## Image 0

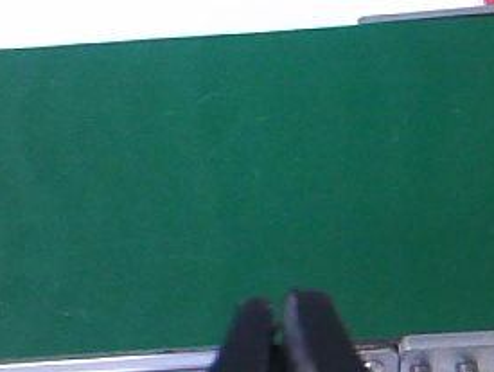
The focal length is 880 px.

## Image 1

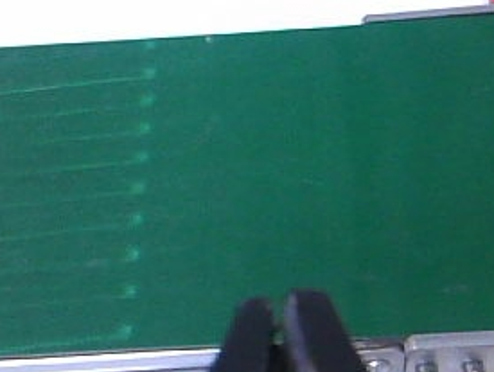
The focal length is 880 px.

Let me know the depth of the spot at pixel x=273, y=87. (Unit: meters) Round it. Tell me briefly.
Close to 0.35 m.
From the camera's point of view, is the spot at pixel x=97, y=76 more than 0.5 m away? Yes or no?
No
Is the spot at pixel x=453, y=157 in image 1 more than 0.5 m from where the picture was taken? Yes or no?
No
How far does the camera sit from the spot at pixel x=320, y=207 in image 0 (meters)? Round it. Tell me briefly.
Roughly 0.32 m from the viewpoint.
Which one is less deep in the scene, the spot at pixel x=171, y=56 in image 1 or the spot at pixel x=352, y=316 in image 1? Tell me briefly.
Going with the spot at pixel x=352, y=316 in image 1.
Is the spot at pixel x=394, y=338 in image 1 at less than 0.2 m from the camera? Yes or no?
No
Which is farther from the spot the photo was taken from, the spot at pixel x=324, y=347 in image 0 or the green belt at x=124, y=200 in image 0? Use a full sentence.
The green belt at x=124, y=200 in image 0 is the more distant one.
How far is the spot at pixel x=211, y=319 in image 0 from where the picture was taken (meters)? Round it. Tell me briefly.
It's roughly 0.29 m from the lens.
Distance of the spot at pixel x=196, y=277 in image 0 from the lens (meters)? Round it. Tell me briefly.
Roughly 0.30 m.
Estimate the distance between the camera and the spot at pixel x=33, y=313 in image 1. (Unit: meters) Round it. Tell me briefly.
0.30 m from the camera.
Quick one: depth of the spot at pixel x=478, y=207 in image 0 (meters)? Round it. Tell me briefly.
Estimated at 0.31 m.
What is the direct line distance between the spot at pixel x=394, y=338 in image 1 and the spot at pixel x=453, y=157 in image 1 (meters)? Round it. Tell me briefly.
Just about 0.08 m.
